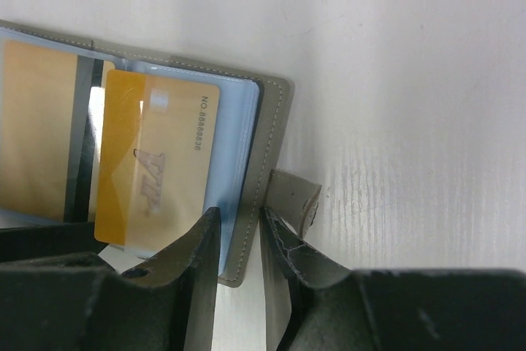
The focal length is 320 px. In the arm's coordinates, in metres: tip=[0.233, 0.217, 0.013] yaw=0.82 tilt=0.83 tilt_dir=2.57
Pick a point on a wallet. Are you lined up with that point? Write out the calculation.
Wallet: pixel (260, 89)
Spot straight below the gripper: (239, 211)
Error right in the image: about 0.010 m
Error up in the image: about 0.057 m
Image right, in the arm's axes = (cos(yaw), sin(yaw)) = (cos(0.82), sin(0.82)) = (0.682, 0.731)
Image up, in the arm's axes = (-sin(yaw), cos(yaw)) = (-0.731, 0.682)
Move = error right * image right + error up * image up = 0.010 * (0.682, 0.731) + 0.057 * (-0.731, 0.682) = (-0.035, 0.046) m
New position = tip + move = (0.233, 0.217) + (-0.035, 0.046) = (0.198, 0.263) m
Length of the move = sqrt((-0.035)^2 + 0.046^2) = 0.058 m
Lined up (within 0.02 m)? 0.058 >= 0.02, so no
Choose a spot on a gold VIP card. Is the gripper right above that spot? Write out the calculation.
Gold VIP card: pixel (161, 109)
Spot straight below the gripper: (239, 211)
Error right in the image: about -0.036 m
Error up in the image: about 0.049 m
Image right, in the arm's axes = (cos(yaw), sin(yaw)) = (cos(0.82), sin(0.82)) = (0.682, 0.731)
Image up, in the arm's axes = (-sin(yaw), cos(yaw)) = (-0.731, 0.682)
Move = error right * image right + error up * image up = -0.036 * (0.682, 0.731) + 0.049 * (-0.731, 0.682) = (-0.060, 0.007) m
New position = tip + move = (0.233, 0.217) + (-0.060, 0.007) = (0.173, 0.224) m
Length of the move = sqrt((-0.060)^2 + 0.007^2) = 0.060 m
Lined up (within 0.02 m)? 0.060 >= 0.02, so no
